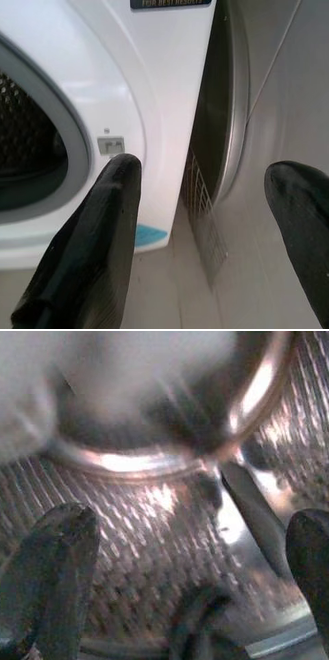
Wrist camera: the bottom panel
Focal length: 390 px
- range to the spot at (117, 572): 41.9cm
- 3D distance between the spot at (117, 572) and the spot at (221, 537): 13.0cm
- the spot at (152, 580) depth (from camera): 42.1cm
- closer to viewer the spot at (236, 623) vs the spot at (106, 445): the spot at (236, 623)
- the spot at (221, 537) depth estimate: 46.0cm
